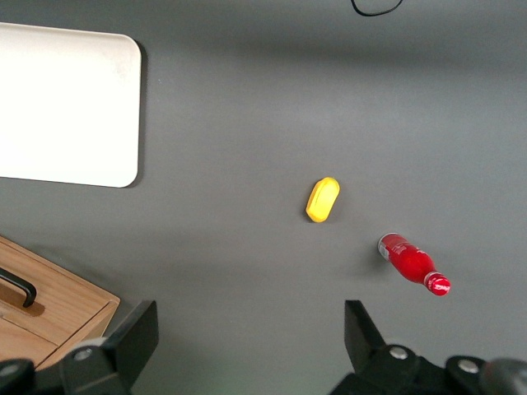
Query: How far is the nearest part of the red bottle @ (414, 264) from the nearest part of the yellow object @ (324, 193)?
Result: ~11.5 cm
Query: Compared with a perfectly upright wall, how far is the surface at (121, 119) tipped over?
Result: ~90 degrees
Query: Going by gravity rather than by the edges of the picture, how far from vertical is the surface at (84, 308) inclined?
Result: ~1 degree
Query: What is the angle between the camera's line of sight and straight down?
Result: ~8 degrees
